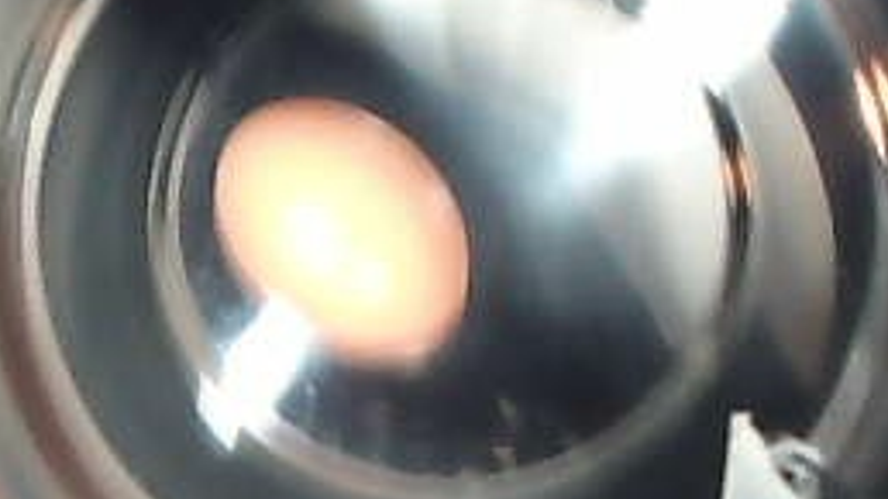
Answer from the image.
how wide would u say the small brown-orange egg is
~65 millimeters
What depth would a depth sensor at the camera report for the small brown-orange egg?
~346 millimeters
